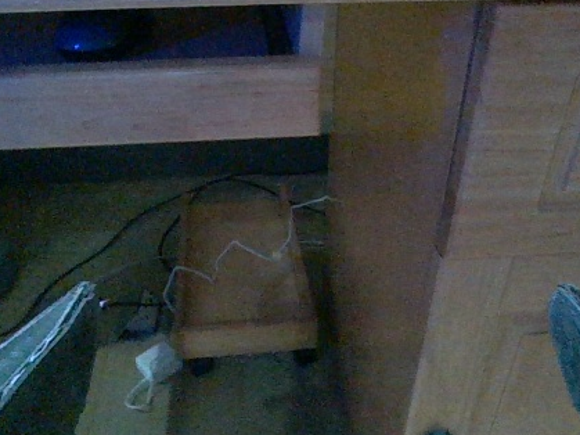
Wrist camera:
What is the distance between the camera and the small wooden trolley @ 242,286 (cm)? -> 97.2 cm.
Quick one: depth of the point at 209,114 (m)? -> It's 0.336 m away.
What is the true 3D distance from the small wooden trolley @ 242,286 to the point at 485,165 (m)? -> roughly 0.646 m
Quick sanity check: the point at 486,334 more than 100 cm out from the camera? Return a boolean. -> false
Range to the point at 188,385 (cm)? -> 94.0 cm.
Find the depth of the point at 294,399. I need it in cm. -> Looks like 91.8 cm.
